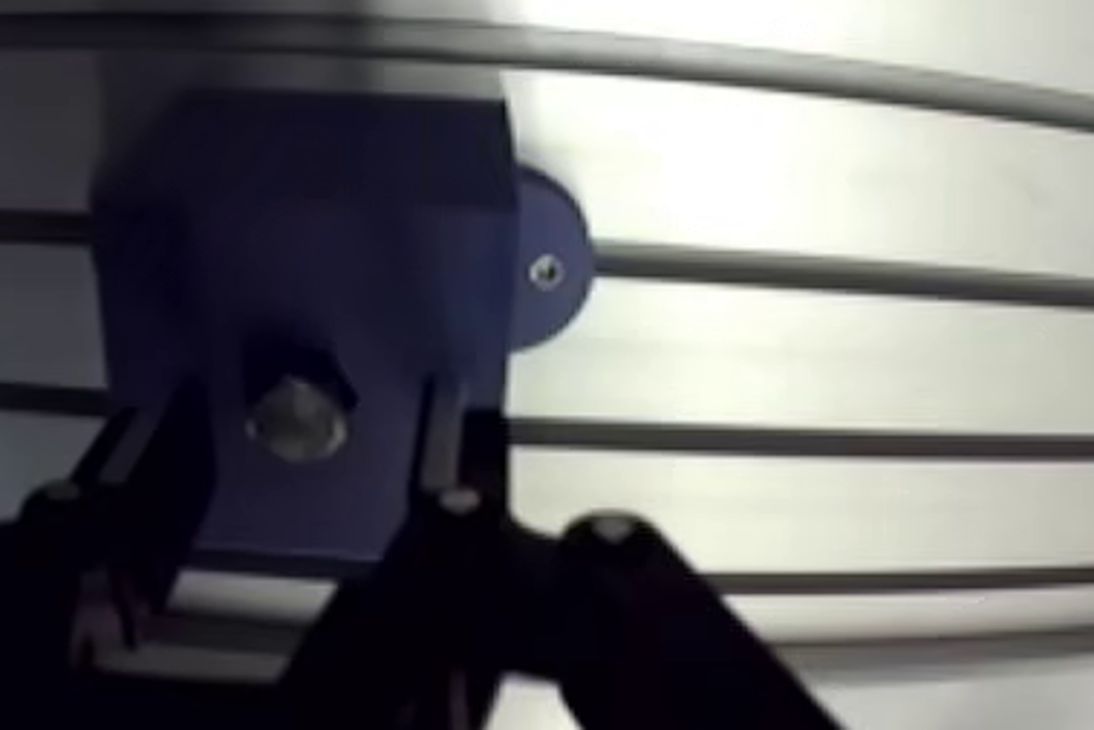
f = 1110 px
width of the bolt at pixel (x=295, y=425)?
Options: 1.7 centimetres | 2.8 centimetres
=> 1.7 centimetres
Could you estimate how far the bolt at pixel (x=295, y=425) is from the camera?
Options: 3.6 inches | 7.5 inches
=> 7.5 inches
